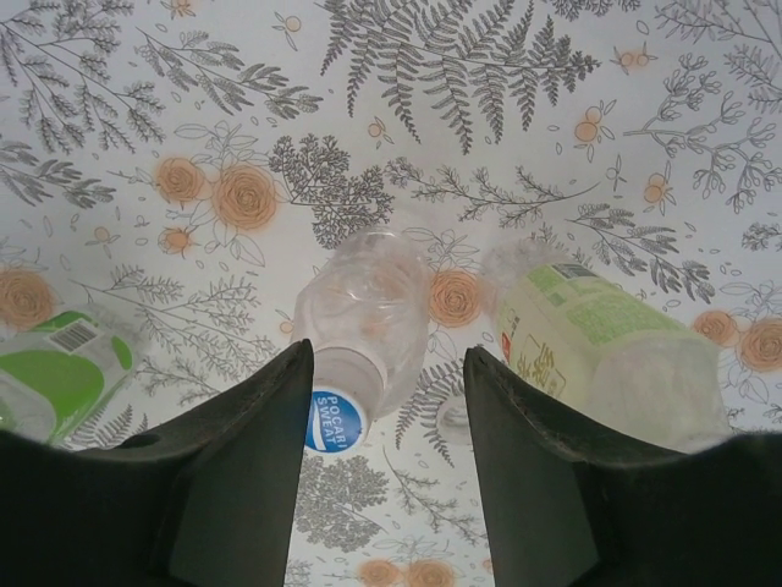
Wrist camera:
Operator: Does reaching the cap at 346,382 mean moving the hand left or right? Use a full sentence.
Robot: To bring the tool in line with the cap at 346,382, nudge it left.
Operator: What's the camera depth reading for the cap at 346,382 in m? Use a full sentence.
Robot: The depth of the cap at 346,382 is 0.156 m.
